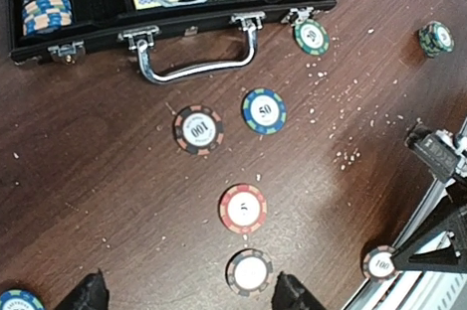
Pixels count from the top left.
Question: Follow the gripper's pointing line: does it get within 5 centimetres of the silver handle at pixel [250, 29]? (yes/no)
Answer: no

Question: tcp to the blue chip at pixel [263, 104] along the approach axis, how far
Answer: 20.2 centimetres

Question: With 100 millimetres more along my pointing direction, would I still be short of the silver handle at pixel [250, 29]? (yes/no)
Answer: yes

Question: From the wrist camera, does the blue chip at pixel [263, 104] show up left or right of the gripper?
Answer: right

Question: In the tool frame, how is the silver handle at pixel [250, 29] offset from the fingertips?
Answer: right 5.1 centimetres; up 4.3 centimetres; forward 22.1 centimetres

